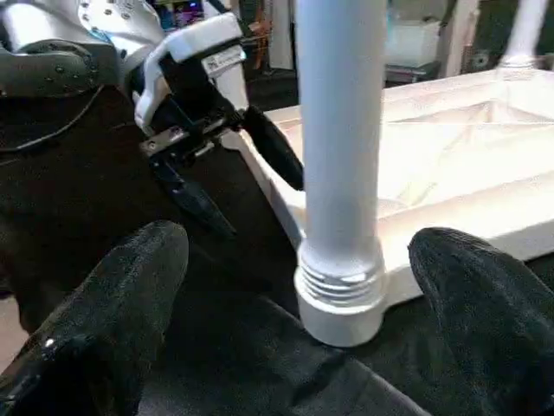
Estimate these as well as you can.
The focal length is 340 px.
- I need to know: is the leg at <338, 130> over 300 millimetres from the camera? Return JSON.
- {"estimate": false}
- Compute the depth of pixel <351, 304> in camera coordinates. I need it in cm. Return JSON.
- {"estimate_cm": 19.8}
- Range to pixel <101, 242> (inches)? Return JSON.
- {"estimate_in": 13.8}
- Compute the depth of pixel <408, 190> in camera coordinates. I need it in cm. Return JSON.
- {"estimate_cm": 35.9}
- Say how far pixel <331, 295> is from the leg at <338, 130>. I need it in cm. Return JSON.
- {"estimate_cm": 9.5}
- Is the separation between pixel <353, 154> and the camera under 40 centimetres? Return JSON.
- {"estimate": true}
